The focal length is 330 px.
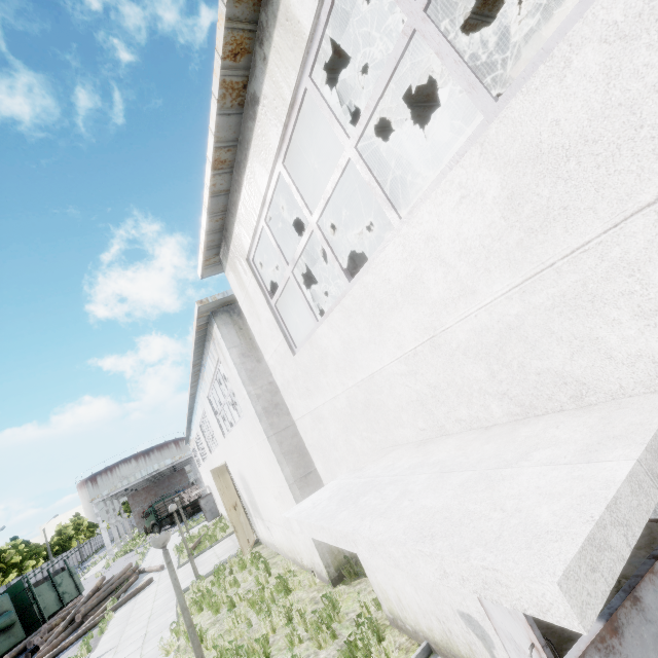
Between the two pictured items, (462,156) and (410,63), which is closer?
(462,156)

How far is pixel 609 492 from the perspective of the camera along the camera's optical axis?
1.23 m

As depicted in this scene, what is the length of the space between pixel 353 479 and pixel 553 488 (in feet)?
7.79

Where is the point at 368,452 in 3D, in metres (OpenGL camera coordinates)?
(0.56, -1.76, -4.67)

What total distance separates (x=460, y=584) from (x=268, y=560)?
13730mm

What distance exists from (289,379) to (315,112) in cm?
464

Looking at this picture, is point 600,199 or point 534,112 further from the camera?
point 534,112

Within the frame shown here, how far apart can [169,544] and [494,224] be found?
3846cm

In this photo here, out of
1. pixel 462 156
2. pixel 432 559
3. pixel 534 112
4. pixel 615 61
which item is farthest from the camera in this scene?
pixel 462 156

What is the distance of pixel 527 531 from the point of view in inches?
49.5

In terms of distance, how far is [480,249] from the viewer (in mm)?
2420

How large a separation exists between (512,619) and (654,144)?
3.71 m

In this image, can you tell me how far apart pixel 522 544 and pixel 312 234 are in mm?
3851

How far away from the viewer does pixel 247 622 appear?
830 centimetres

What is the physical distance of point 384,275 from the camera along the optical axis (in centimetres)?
333

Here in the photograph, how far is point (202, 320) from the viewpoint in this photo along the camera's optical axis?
32.8ft

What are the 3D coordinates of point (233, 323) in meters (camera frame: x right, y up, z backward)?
(-2.87, 0.17, -9.92)

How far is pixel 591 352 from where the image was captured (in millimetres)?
2039

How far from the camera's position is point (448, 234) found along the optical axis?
8.52ft

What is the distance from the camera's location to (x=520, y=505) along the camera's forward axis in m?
1.45

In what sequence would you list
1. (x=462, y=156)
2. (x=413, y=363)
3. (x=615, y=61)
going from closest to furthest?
(x=615, y=61) < (x=462, y=156) < (x=413, y=363)

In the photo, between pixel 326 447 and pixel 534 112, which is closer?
pixel 534 112

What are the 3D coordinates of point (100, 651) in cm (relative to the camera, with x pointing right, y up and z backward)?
(-839, -1182, -1206)
